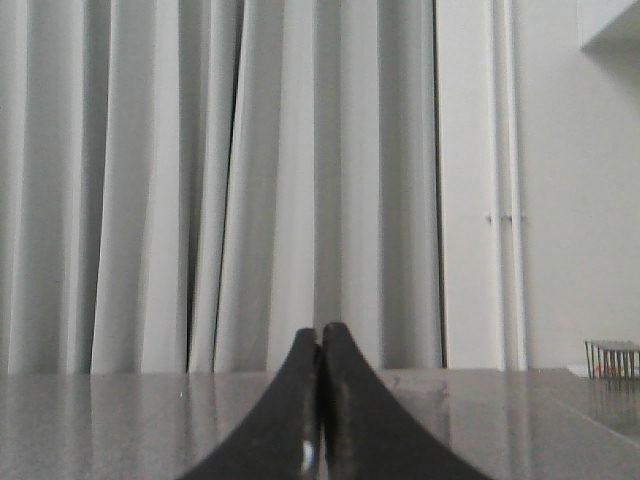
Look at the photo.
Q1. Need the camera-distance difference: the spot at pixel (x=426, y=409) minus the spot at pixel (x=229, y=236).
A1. -0.298 m

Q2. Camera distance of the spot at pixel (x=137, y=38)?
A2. 1.145 m

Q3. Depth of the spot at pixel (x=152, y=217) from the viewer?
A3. 1.125 m

